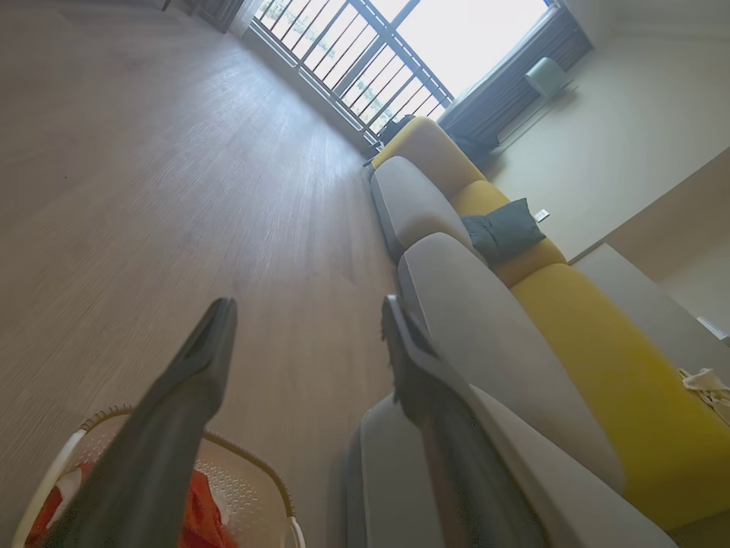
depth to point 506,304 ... 1.550 metres
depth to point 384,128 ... 3.368 metres
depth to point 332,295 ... 1.307 metres
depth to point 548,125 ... 3.247 metres
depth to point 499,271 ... 2.067 metres
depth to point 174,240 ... 0.870 metres
